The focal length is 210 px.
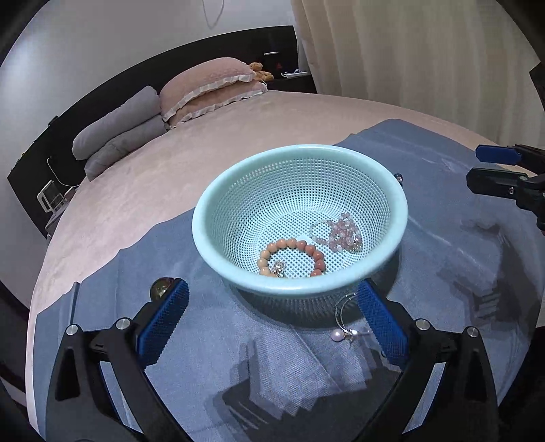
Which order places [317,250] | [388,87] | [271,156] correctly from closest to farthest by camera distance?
[317,250] → [271,156] → [388,87]

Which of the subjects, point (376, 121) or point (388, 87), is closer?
point (376, 121)

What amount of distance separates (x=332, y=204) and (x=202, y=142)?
529 mm

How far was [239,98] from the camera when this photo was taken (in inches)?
45.06

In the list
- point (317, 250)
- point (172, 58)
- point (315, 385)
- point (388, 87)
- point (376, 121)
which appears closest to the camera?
point (315, 385)

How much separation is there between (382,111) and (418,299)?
2.086ft

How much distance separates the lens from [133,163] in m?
0.747

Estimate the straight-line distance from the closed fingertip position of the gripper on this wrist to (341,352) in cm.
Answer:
9.9

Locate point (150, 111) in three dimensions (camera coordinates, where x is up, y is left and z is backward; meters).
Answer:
(0.639, 0.705, -0.945)

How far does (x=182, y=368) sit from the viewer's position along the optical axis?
0.507ft

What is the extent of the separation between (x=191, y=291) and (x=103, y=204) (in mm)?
549

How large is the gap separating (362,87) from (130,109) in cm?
143.8

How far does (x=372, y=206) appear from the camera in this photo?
216 millimetres

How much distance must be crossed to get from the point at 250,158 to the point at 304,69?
1723 millimetres

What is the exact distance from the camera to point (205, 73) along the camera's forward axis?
1.015 metres

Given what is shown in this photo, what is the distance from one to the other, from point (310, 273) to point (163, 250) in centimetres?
21.3

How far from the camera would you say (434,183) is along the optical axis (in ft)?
0.854

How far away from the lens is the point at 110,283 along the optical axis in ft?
0.832

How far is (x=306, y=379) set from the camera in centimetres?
13.5

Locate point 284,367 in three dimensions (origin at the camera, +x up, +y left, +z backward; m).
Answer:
(-0.125, -0.010, -0.148)

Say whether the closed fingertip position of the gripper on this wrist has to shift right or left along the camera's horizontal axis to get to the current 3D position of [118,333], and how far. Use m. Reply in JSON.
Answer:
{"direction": "left", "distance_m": 0.058}

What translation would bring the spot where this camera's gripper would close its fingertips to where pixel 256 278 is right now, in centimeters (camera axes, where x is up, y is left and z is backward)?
(-0.4, 1.0, -0.5)

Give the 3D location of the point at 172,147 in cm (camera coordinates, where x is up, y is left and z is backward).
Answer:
(28.0, 38.1, -70.1)

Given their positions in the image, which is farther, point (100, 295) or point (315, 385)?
point (100, 295)

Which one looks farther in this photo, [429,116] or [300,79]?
[300,79]

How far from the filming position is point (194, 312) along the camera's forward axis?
203 mm

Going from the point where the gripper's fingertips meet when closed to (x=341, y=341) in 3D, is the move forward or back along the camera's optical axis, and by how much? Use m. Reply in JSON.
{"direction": "forward", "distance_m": 0.024}
